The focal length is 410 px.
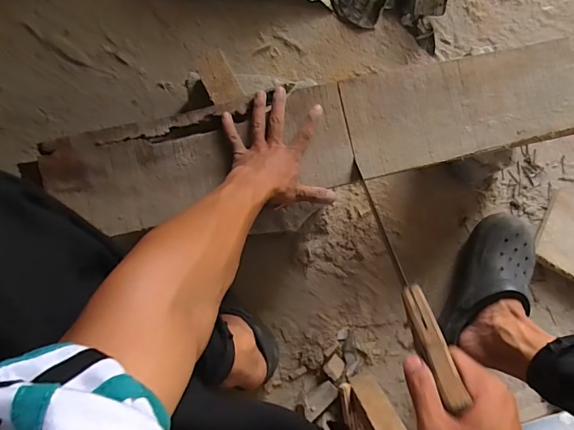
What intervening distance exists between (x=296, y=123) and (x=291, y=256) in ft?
0.749

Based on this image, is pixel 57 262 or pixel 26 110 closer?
pixel 57 262

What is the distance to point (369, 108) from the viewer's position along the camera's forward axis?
56.9 centimetres

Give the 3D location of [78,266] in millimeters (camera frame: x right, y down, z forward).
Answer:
(-130, 32, 283)

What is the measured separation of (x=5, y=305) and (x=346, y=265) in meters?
0.524

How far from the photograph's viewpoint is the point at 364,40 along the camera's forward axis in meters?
0.726

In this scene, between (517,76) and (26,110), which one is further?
(26,110)

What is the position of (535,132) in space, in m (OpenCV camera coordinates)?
(0.356, -0.119, 0.545)

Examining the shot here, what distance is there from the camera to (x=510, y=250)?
631 mm

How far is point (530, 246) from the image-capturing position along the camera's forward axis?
2.099ft

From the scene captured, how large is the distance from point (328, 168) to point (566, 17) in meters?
0.605

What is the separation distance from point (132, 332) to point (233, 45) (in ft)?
2.050

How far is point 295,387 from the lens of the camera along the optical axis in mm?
682

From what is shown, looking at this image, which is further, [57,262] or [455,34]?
[455,34]

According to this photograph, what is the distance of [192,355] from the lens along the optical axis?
0.846ft

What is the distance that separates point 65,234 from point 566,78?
2.112 ft

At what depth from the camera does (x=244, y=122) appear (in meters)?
0.586

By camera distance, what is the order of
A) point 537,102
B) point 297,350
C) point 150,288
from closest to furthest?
point 150,288, point 537,102, point 297,350

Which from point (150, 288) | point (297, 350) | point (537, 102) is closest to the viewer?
point (150, 288)

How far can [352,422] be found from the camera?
25.21 inches

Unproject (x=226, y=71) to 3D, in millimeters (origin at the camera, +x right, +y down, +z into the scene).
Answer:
(-84, -208, 607)

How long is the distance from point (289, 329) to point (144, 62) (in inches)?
20.06

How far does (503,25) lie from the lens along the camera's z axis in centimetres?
72.4
